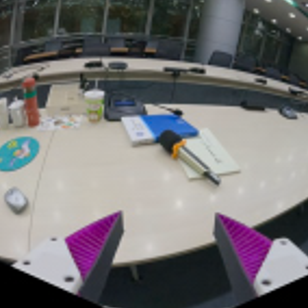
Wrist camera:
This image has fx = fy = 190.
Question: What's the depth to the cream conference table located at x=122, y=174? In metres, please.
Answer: 0.586 m

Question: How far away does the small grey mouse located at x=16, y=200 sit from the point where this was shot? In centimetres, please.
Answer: 39.4 cm

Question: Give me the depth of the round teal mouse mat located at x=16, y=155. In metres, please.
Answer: 0.577 m

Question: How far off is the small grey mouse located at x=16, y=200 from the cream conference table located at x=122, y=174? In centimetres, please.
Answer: 34.1 cm

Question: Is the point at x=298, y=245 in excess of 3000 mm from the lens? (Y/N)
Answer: N

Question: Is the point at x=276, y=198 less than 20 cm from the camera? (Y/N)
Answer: N

